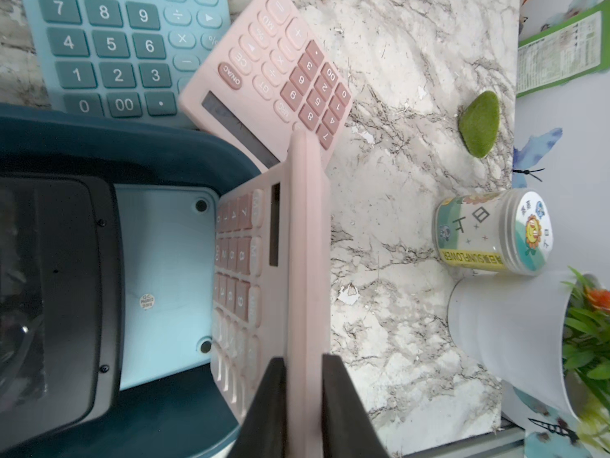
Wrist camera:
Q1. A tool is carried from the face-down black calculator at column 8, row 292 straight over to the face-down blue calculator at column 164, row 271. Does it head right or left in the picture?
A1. right

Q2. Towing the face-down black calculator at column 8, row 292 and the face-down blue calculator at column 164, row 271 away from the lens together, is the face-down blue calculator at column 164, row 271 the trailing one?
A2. no

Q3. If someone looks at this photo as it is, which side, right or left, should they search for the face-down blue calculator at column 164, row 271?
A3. left

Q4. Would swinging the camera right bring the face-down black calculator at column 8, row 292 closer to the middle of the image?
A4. no

